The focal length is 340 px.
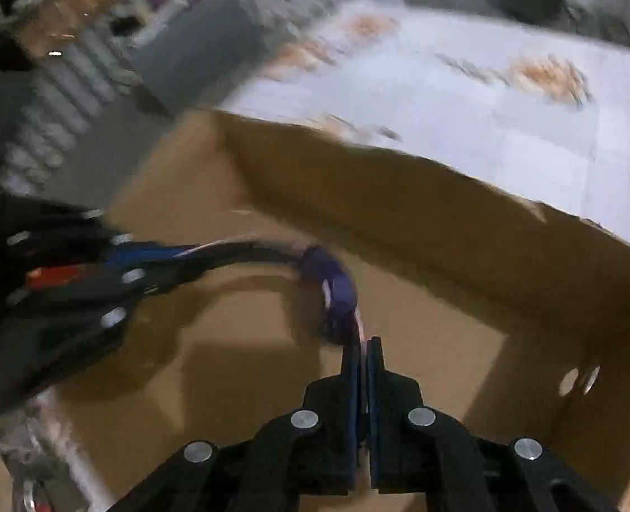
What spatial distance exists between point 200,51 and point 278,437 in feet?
5.270

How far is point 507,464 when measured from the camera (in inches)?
2.26

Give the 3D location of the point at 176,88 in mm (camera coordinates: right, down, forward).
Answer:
(-643, -747, 1322)

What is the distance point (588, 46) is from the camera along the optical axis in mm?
279

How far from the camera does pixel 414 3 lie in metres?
1.309

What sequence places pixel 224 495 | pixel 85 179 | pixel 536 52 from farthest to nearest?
pixel 85 179
pixel 536 52
pixel 224 495

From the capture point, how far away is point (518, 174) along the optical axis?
244 mm

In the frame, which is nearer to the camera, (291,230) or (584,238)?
(584,238)

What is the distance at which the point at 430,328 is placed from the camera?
0.193 meters

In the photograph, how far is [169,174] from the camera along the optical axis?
21.5cm

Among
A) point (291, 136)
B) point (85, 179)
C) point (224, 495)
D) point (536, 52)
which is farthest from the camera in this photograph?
point (85, 179)

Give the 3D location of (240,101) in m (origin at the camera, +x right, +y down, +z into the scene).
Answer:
(-0.105, -0.208, 0.425)

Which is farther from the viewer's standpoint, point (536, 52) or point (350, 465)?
point (536, 52)

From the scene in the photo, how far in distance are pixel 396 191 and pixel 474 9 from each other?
5.403ft

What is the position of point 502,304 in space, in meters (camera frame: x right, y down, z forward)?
(0.112, 0.029, 0.182)

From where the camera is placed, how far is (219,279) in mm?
266

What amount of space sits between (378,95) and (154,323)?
1.044 feet

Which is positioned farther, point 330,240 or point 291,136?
point 330,240

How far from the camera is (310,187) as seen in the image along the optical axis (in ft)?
0.716

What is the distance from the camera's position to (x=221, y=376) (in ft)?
0.765

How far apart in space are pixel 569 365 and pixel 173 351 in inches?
11.16

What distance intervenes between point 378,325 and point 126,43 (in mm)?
1756

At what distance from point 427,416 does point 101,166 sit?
1.961 m
